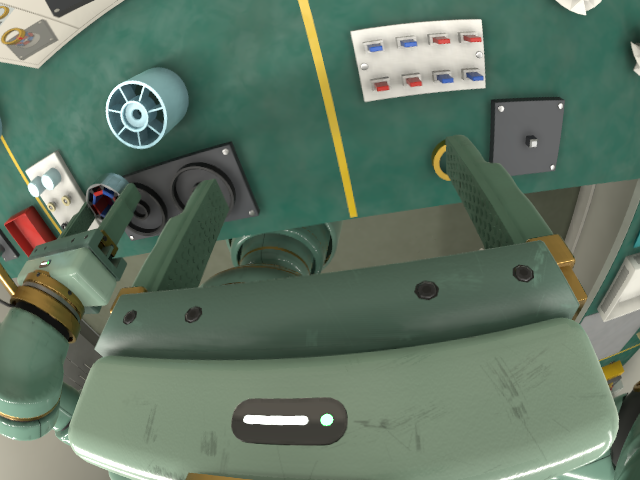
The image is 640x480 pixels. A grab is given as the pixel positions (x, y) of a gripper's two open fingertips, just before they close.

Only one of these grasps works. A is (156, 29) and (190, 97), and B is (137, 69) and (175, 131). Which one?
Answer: B

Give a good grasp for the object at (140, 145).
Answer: [[136, 71], [172, 133]]

